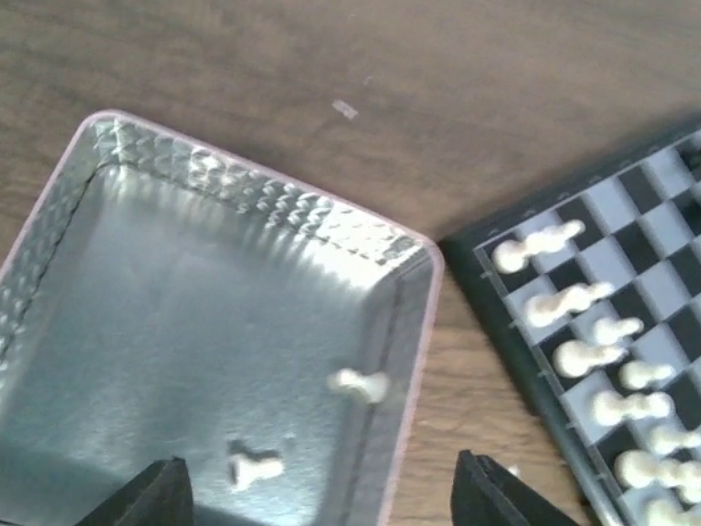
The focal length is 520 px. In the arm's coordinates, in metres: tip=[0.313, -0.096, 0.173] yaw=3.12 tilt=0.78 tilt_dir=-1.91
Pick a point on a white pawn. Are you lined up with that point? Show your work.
White pawn: at (638, 374)
Spot straight below the gripper: (224, 469)
Offset right in the picture ≈ 0.232 m
Offset up in the picture ≈ 0.049 m
Picture right, in the arm's axes = (cos(yaw), sin(yaw)) = (cos(3.12), sin(3.12)) = (-1.000, 0.022)
Picture up, in the arm's axes = (-sin(yaw), cos(yaw)) = (-0.022, -1.000)
Move = offset right * picture right + offset up * picture up = 0.232 * (-1.000, 0.022) + 0.049 * (-0.022, -1.000) = (-0.233, -0.044) m
Target = tip + move = (0.313, -0.096) + (-0.233, -0.044) = (0.080, -0.140) m
Length of the move = sqrt((-0.233)^2 + (-0.044)^2) = 0.237 m
Lined up (within 0.02 m)? 0.237 >= 0.02, so no
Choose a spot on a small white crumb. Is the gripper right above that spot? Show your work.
Small white crumb: at (343, 107)
Spot straight below the gripper: (224, 469)
Offset right in the picture ≈ 0.062 m
Offset up in the picture ≈ 0.208 m
Picture right, in the arm's axes = (cos(yaw), sin(yaw)) = (cos(3.12), sin(3.12)) = (-1.000, 0.022)
Picture up, in the arm's axes = (-sin(yaw), cos(yaw)) = (-0.022, -1.000)
Move = offset right * picture right + offset up * picture up = 0.062 * (-1.000, 0.022) + 0.208 * (-0.022, -1.000) = (-0.067, -0.207) m
Target = tip + move = (0.313, -0.096) + (-0.067, -0.207) = (0.246, -0.303) m
Length of the move = sqrt((-0.067)^2 + (-0.207)^2) = 0.218 m
Lined up (within 0.02 m)? 0.218 >= 0.02, so no
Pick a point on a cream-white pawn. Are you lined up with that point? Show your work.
Cream-white pawn: at (510, 257)
Spot straight below the gripper: (224, 469)
Offset right in the picture ≈ 0.153 m
Offset up in the picture ≈ 0.112 m
Picture right, in the arm's axes = (cos(yaw), sin(yaw)) = (cos(3.12), sin(3.12)) = (-1.000, 0.022)
Picture up, in the arm's axes = (-sin(yaw), cos(yaw)) = (-0.022, -1.000)
Move = offset right * picture right + offset up * picture up = 0.153 * (-1.000, 0.022) + 0.112 * (-0.022, -1.000) = (-0.155, -0.109) m
Target = tip + move = (0.313, -0.096) + (-0.155, -0.109) = (0.158, -0.205) m
Length of the move = sqrt((-0.155)^2 + (-0.109)^2) = 0.189 m
Lined up (within 0.02 m)? 0.189 >= 0.02, so no
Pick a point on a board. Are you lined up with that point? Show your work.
Board: at (655, 240)
Spot straight below the gripper: (224, 469)
Offset right in the picture ≈ 0.273 m
Offset up in the picture ≈ 0.140 m
Picture right, in the arm's axes = (cos(yaw), sin(yaw)) = (cos(3.12), sin(3.12)) = (-1.000, 0.022)
Picture up, in the arm's axes = (-sin(yaw), cos(yaw)) = (-0.022, -1.000)
Move = offset right * picture right + offset up * picture up = 0.273 * (-1.000, 0.022) + 0.140 * (-0.022, -1.000) = (-0.276, -0.134) m
Target = tip + move = (0.313, -0.096) + (-0.276, -0.134) = (0.037, -0.230) m
Length of the move = sqrt((-0.276)^2 + (-0.134)^2) = 0.307 m
Lined up (within 0.02 m)? 0.307 >= 0.02, so no
